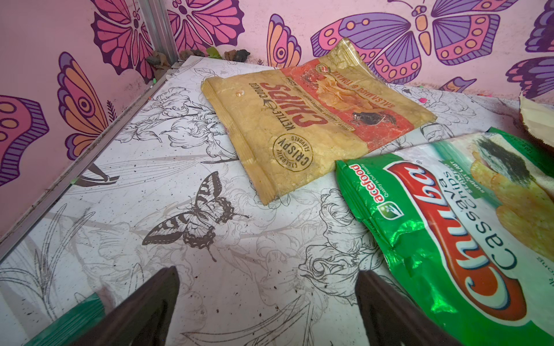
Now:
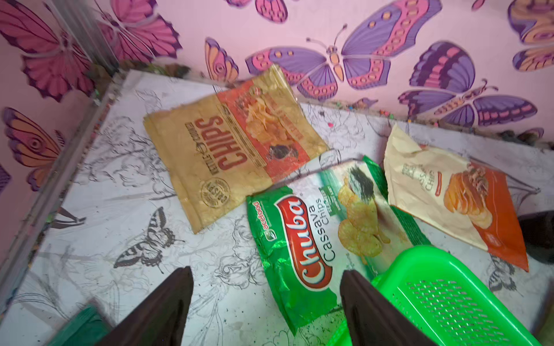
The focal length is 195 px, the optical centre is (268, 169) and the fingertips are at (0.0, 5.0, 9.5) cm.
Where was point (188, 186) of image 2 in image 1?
[255, 142]
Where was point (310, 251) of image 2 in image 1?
[467, 245]
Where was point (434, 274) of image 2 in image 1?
out of view
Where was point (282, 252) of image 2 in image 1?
[419, 240]
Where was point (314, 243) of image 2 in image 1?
[469, 233]
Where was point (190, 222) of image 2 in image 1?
[255, 191]
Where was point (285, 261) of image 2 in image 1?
[430, 254]
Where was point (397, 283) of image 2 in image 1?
out of view
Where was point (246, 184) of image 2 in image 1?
[334, 146]
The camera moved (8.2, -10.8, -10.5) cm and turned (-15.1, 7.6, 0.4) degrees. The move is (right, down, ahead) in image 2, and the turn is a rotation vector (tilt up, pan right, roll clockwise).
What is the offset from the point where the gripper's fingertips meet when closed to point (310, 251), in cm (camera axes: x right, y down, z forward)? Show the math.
Same point in image 1: (467, 245)
Lens distortion: small
Without the rotation = (467, 245) rotated by (15.1, -7.6, -0.4) degrees = (411, 184)
Shift in x = 411 - 310 = 101 px
Pixels from centre = 411 - 268 = 143 px
Depth = (focal length * move right - pixels from centre * move ahead) / shift = (195 * 8.2 - 143 * (-10.5)) / 101 = (1599 - (-1501.5)) / 101 = 3100.5 / 101 = 30.7 cm
Right of the camera ≈ 6.6 cm
Down from the camera ≈ 12.2 cm
Offset = (right, down, depth) - fingertips = (6.6, 12.2, 30.7) - (0.0, 5.0, 9.5) = (6.6, 7.2, 21.2) cm
Between the fingers? no
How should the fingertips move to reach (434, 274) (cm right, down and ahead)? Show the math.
Same point in image 1: out of view, so can't triangulate
Estimated depth ≈ 24.4 cm
Right of the camera ≈ 20.9 cm
Down from the camera ≈ 12.3 cm
Offset = (right, down, depth) - fingertips = (20.9, 12.3, 24.4) - (0.0, 5.0, 9.5) = (20.9, 7.3, 14.9) cm
Between the fingers? no
